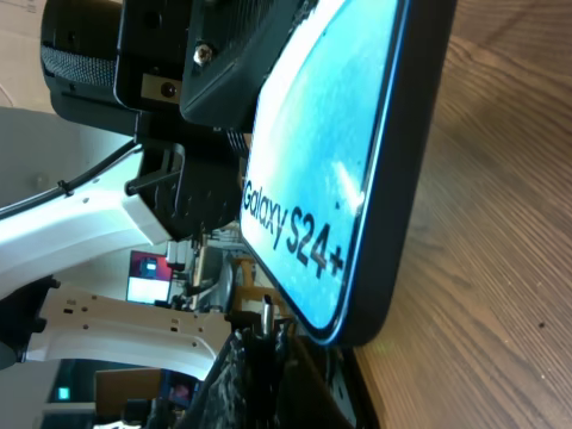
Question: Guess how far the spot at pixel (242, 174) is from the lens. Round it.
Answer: 25 centimetres

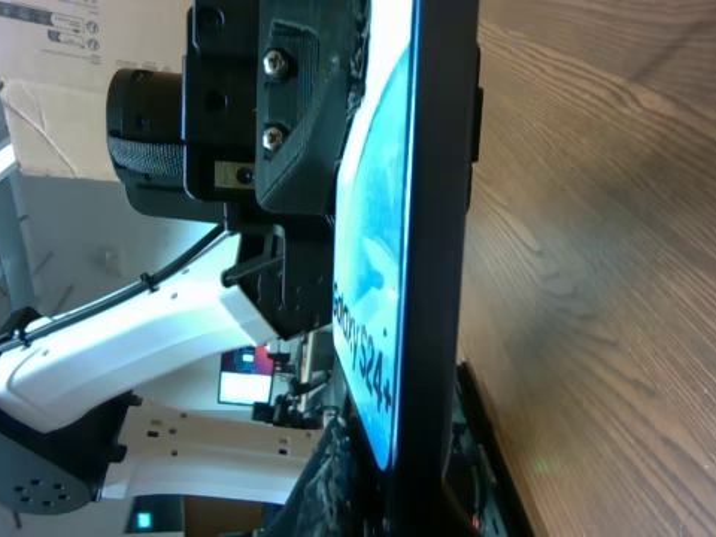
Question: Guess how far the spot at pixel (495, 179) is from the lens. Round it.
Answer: 57 centimetres

